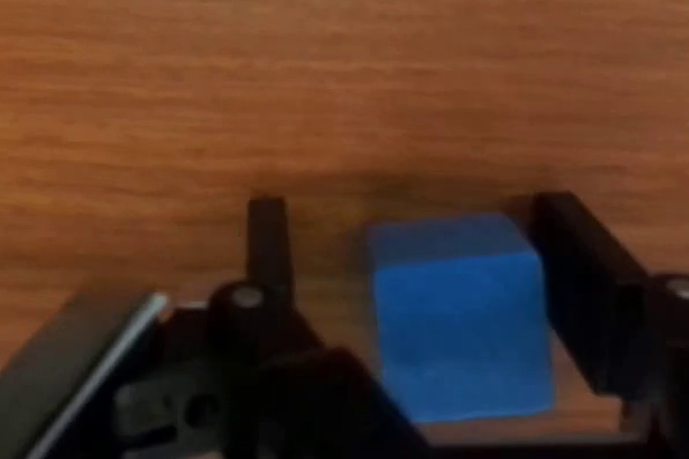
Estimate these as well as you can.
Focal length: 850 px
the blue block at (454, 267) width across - 30 millimetres
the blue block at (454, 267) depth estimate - 153 millimetres
